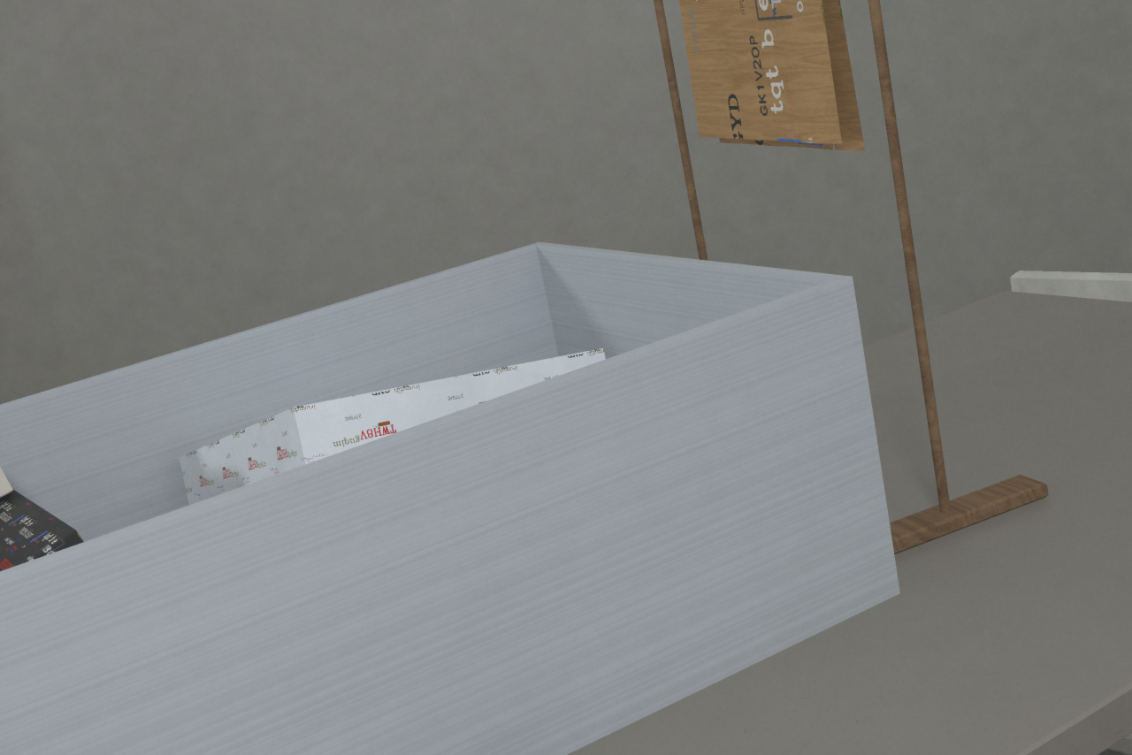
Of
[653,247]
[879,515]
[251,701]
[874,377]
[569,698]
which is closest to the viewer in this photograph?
[251,701]

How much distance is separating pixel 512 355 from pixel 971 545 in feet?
1.383

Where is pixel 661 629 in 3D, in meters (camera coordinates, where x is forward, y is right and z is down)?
(0.949, 0.058, 0.152)

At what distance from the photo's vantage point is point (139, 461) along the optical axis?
1.170 metres

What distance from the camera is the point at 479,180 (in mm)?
4248

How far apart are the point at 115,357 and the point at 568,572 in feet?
12.332

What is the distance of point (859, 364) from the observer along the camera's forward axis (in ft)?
3.288

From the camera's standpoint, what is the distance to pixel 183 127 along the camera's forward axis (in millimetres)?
4250

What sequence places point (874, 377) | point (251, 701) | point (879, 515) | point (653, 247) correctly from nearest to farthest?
1. point (251, 701)
2. point (879, 515)
3. point (874, 377)
4. point (653, 247)

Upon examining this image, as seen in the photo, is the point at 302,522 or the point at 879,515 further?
the point at 879,515

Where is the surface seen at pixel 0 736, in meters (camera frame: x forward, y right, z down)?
(0.754, -0.272, 0.173)

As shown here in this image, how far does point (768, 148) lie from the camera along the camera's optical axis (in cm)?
418.5

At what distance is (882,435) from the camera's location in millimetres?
1355

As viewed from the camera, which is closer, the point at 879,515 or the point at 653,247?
the point at 879,515

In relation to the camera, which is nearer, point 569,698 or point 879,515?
point 569,698

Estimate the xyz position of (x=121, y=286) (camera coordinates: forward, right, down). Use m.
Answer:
(4.381, -1.244, -0.254)

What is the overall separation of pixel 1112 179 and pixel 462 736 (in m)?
3.679

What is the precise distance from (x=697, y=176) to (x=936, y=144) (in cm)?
63.7

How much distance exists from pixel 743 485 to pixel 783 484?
32mm

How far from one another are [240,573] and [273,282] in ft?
11.898

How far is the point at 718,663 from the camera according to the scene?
975 mm

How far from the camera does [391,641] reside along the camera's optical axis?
855 mm

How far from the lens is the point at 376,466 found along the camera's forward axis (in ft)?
2.746
